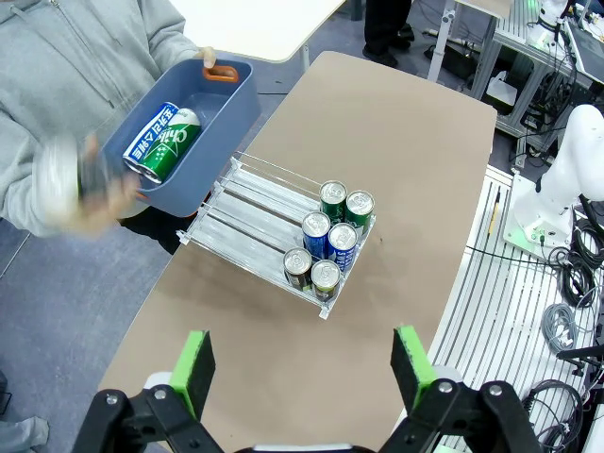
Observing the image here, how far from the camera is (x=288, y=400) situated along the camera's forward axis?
0.61 metres

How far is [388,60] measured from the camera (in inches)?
87.45

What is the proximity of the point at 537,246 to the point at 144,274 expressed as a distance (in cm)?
176.8

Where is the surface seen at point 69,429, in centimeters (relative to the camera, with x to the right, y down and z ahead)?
(-127.2, 109.2, 130.0)

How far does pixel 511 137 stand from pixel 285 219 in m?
1.93

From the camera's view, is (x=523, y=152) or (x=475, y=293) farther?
(x=523, y=152)

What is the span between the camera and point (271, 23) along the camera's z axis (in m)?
1.13

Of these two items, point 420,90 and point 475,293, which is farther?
point 420,90

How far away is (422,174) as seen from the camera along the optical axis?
2.623ft

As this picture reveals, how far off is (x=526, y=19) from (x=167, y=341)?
2.22 metres

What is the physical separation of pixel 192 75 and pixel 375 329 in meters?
0.63

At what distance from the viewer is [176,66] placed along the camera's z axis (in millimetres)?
571

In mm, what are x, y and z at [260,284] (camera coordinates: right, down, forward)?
(-88, 116, 710)

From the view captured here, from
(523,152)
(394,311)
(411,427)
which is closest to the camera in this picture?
(411,427)

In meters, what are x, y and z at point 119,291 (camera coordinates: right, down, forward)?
(-0.999, 0.335, 1.651)

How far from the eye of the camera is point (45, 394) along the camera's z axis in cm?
138.2

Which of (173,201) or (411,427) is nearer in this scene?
(411,427)

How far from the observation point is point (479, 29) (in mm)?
2444

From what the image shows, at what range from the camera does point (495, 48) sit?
136.2 centimetres

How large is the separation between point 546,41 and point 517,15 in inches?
13.88

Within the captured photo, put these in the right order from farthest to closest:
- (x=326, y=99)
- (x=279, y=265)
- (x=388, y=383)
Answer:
(x=326, y=99) > (x=279, y=265) > (x=388, y=383)

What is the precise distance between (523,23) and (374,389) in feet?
6.36

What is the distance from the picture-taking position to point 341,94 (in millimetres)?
927
